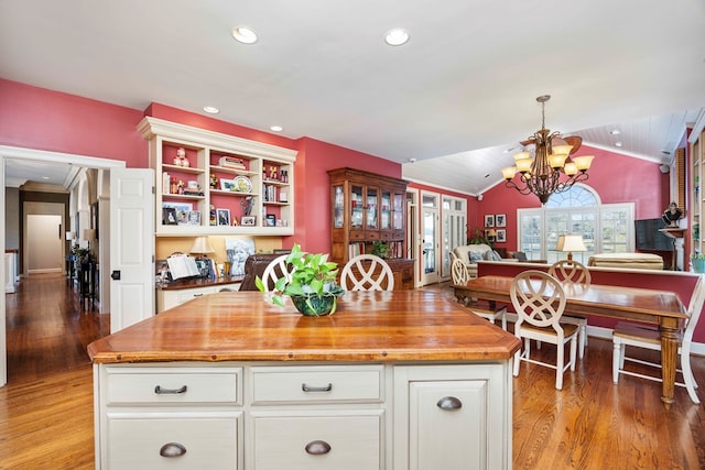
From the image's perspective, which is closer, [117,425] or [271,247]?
[117,425]

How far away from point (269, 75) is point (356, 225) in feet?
8.18

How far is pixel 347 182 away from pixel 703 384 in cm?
404

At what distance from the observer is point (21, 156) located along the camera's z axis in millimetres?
2877

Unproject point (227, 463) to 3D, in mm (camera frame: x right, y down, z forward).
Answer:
(-445, 816, 1167)

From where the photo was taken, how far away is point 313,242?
4.56 meters

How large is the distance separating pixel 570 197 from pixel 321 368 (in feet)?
32.3

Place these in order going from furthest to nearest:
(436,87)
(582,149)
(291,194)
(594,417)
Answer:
(582,149), (291,194), (436,87), (594,417)

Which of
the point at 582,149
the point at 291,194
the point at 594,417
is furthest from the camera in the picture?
the point at 582,149

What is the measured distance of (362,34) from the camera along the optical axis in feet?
7.22

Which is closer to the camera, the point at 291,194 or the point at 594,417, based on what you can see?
the point at 594,417

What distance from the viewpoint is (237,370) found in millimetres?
1161

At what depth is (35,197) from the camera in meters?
9.34

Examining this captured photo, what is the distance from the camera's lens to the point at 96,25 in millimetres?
2107

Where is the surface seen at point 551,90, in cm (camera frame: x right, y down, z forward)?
(184, -133, 303)

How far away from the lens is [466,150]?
5203mm

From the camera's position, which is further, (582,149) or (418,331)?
(582,149)

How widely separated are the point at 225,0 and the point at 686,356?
3.97 m

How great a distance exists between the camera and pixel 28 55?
8.11ft

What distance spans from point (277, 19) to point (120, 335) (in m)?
1.95

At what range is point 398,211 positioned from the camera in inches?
220

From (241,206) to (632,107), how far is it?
4.55 metres

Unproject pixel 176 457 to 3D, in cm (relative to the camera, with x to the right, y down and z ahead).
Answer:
(-63, 79, 117)
